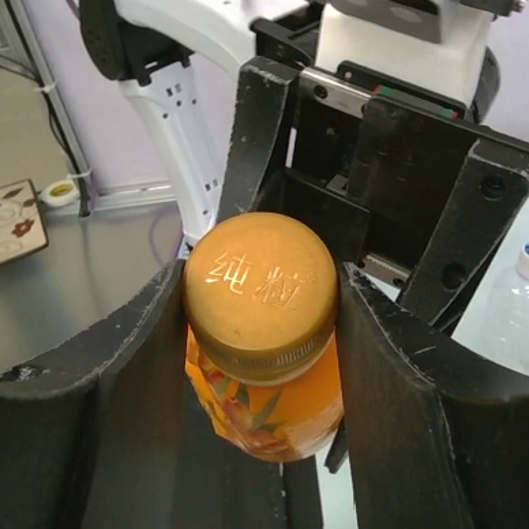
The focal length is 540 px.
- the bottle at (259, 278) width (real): 3.5cm
